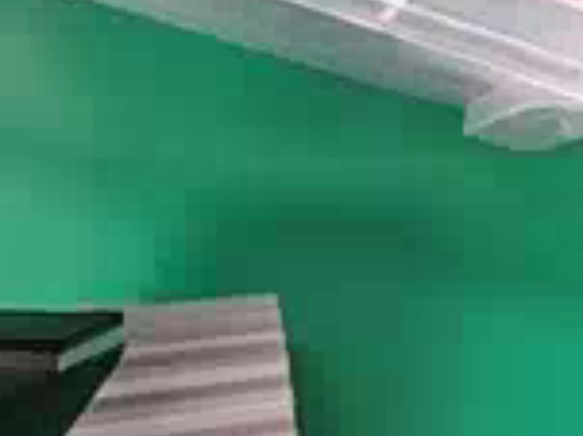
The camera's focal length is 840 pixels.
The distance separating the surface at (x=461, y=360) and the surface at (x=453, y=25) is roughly 167 mm.
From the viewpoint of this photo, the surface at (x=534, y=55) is 161 mm away.
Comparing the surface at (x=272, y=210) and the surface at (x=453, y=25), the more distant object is the surface at (x=272, y=210).
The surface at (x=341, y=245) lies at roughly 295 mm from the camera.
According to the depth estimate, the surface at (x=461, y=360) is 297 mm from the camera.
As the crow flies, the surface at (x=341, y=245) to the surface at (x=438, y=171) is 43 mm.
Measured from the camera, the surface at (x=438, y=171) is 298 mm away.
